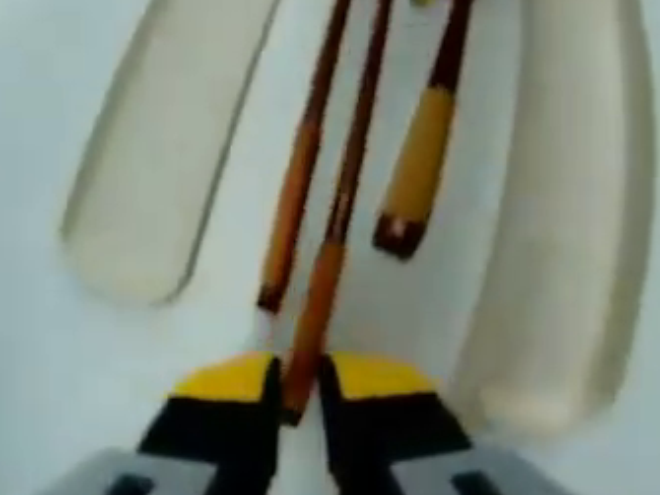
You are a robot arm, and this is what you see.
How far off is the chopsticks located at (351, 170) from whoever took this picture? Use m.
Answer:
It's roughly 0.130 m from the lens.
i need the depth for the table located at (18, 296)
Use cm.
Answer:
Somewhere near 13.3 cm.
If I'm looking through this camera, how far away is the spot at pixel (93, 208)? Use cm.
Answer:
I'd say 13.4 cm.
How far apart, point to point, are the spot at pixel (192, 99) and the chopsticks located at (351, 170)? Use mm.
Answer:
About 64 mm.
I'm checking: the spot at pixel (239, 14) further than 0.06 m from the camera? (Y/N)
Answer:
Y
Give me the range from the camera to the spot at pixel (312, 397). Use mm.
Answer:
Roughly 128 mm.
